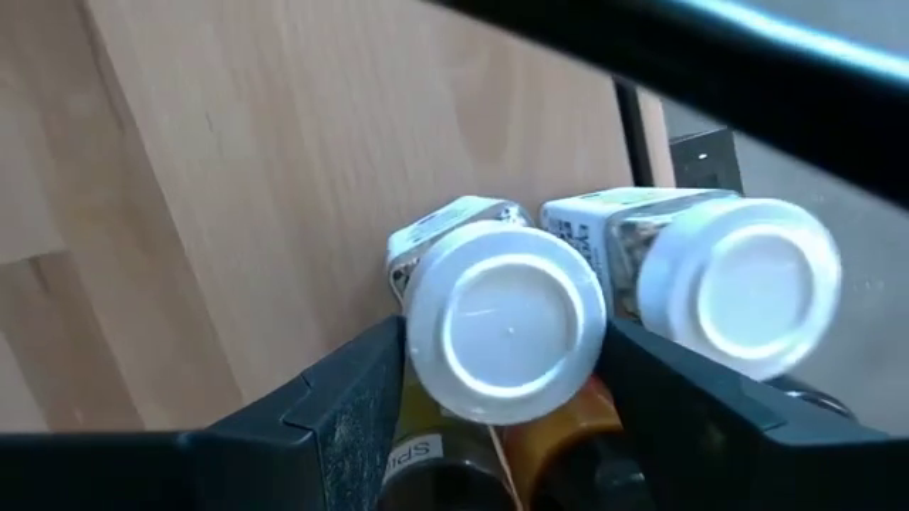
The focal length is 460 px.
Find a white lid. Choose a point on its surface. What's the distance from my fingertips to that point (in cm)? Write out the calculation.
Where the fingertips would meet: at (508, 335), depth: about 10.9 cm
White lid: at (503, 297), depth: about 9.9 cm
Ahead = object depth - fingertip depth = 9.9 - 10.9 = -1.0 cm
Right of the fingertips: about -0.2 cm
Down from the fingertips: about -1.0 cm
Distance = sqrt(ahead^2 + right^2 + down^2) = sqrt((-1.0)^2 + (-0.2)^2 + (-1.0)^2) = 1.4 cm
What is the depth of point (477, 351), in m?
0.099
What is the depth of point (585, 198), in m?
0.186
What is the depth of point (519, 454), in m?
0.134
